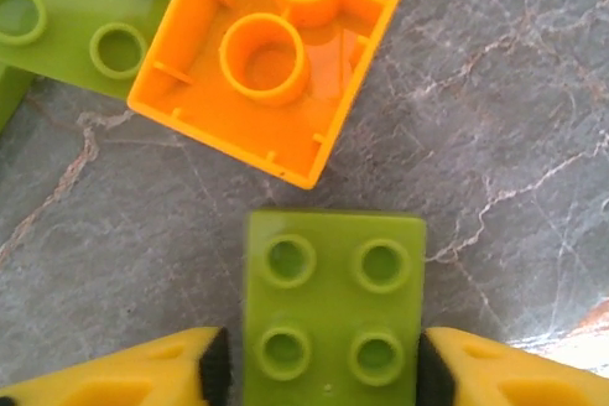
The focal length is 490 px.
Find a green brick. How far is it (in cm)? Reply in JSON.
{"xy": [334, 348], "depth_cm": 8.4}
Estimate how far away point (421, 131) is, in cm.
9.5
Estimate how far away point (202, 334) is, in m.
0.084
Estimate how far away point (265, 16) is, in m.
0.074
